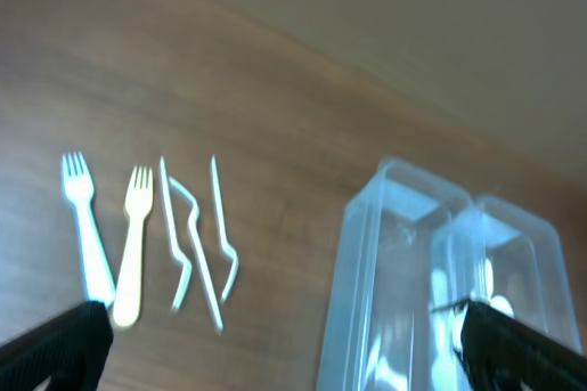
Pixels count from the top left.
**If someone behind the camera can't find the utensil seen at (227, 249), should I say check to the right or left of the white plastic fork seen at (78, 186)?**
Right.

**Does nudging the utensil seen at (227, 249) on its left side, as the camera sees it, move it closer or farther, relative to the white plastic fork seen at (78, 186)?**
Farther.

